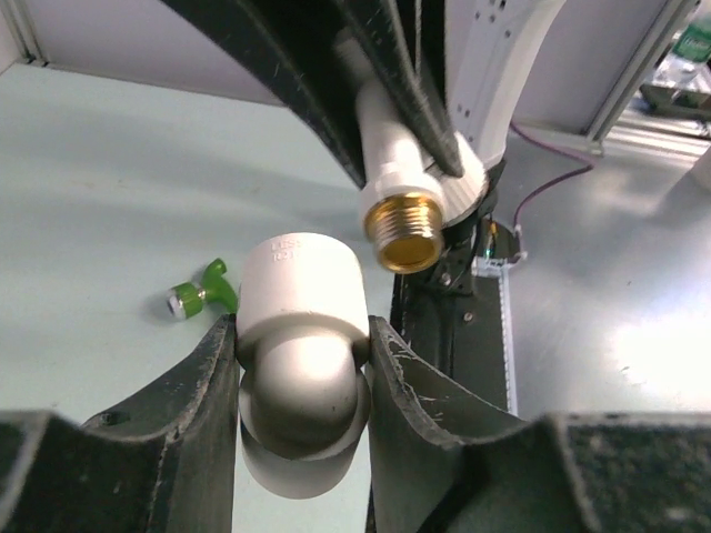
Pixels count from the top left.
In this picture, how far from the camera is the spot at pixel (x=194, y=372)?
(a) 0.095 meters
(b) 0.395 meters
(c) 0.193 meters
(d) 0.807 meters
a
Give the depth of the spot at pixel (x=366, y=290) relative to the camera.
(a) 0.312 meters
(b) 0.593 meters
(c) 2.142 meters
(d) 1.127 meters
b
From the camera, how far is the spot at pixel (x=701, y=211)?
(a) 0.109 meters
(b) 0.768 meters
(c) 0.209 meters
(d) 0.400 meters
b
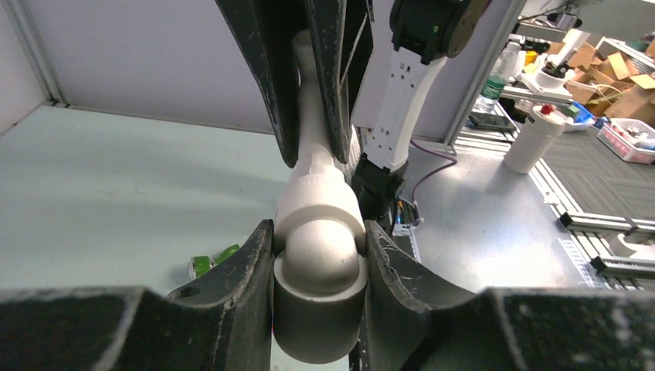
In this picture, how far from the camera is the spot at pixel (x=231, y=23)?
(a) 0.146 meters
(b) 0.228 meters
a
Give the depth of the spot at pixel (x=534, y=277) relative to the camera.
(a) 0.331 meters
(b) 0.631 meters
b
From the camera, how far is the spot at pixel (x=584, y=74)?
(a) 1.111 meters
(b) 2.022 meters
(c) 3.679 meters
c
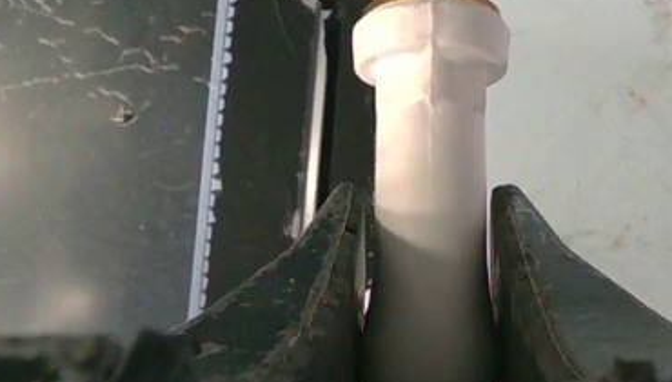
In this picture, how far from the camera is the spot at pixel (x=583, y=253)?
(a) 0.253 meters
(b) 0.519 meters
b
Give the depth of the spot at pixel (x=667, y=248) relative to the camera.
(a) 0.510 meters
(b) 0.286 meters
a
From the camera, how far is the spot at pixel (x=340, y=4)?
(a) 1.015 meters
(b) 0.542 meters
b
